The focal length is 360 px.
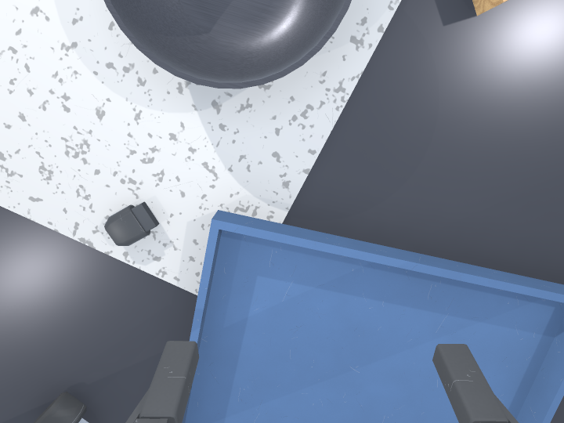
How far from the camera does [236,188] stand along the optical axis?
0.250m

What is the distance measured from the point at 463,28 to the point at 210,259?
0.216 metres

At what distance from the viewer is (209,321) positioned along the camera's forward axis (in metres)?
0.272

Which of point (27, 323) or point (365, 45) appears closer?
point (365, 45)

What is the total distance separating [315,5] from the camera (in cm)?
20.7

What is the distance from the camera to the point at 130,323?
0.913ft

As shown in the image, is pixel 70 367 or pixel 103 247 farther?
pixel 70 367

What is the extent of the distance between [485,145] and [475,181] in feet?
0.081

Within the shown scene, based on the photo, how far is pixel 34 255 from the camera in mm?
265

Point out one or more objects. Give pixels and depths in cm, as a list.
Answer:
- tray (360, 330): 27.4 cm
- plug (131, 224): 24.5 cm

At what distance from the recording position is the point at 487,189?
0.825ft

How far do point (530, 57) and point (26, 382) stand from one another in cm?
43.6

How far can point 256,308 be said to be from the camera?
0.883 ft

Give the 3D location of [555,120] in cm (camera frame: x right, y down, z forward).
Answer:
(18.0, -6.0, 24.0)

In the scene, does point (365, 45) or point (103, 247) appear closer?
point (365, 45)

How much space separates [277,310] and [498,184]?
0.587 ft

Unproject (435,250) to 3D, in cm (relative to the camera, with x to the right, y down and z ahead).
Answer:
(11.1, 2.8, 26.3)

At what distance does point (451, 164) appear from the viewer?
9.73 inches
